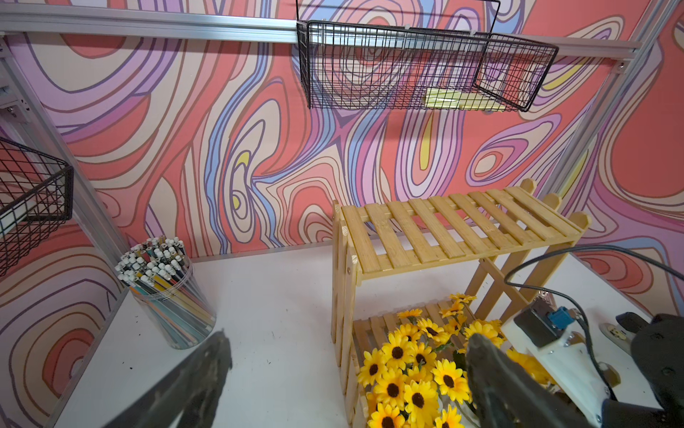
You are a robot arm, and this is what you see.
The point at (278, 239) sits 65 centimeters from the camera.
The point at (181, 118) sits 45 centimeters from the camera.
The point at (303, 164) sits 56 centimeters from the camera.
The point at (565, 136) sits 68 centimeters from the camera.
The point at (195, 208) sits 55 centimeters from the camera.
The point at (210, 49) sits 41 centimeters from the camera.
